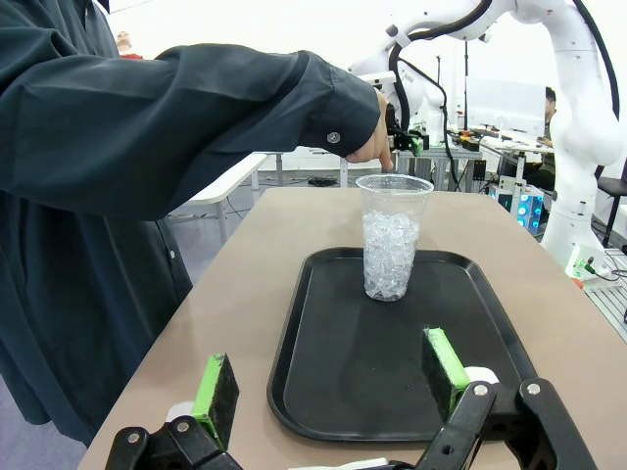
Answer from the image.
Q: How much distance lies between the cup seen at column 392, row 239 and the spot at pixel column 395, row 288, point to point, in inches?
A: 2.8 inches
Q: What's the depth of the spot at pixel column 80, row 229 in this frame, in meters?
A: 0.337 meters
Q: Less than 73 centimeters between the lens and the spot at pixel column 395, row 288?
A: yes
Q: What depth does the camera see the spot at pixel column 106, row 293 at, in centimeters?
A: 36.2 centimeters
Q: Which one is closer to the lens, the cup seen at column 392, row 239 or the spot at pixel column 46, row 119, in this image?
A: the spot at pixel column 46, row 119
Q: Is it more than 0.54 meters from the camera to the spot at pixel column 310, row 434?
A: no
